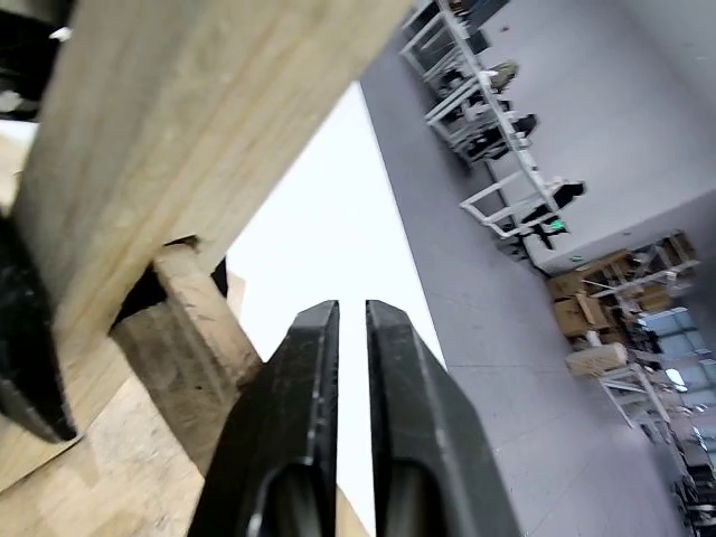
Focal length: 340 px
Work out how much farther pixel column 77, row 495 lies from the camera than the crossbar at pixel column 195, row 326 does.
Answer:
Approx. 6.4 centimeters.
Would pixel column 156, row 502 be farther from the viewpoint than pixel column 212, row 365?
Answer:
Yes.
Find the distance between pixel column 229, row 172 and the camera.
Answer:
Approx. 6.9 centimeters.
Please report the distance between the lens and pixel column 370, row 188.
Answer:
Approx. 44.8 centimeters.
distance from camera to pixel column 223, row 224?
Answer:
Approx. 8.2 centimeters.
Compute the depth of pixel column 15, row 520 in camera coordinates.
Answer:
Approx. 11.9 centimeters.
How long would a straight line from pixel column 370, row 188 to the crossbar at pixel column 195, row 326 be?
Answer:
Approx. 40.6 centimeters.
